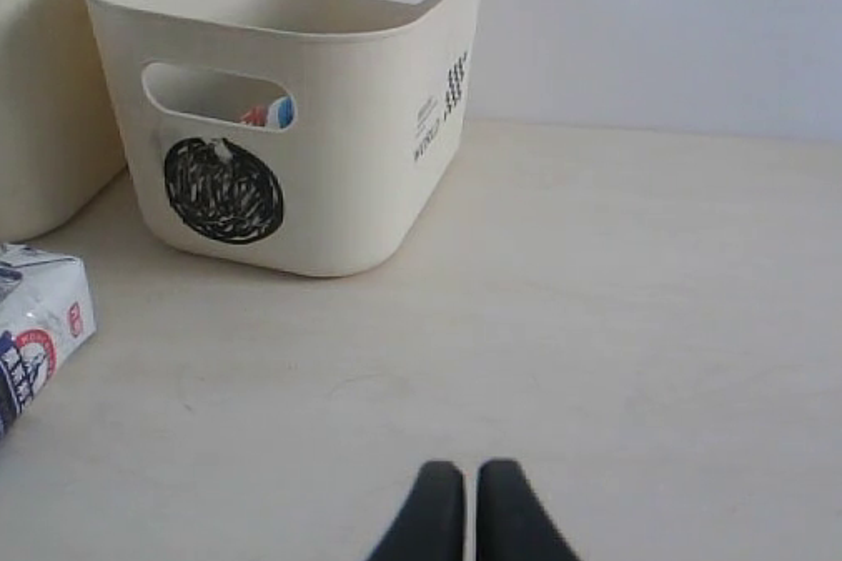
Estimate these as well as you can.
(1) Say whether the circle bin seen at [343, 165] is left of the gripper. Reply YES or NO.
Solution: YES
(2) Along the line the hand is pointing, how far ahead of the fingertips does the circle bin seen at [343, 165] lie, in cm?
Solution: 31.2 centimetres
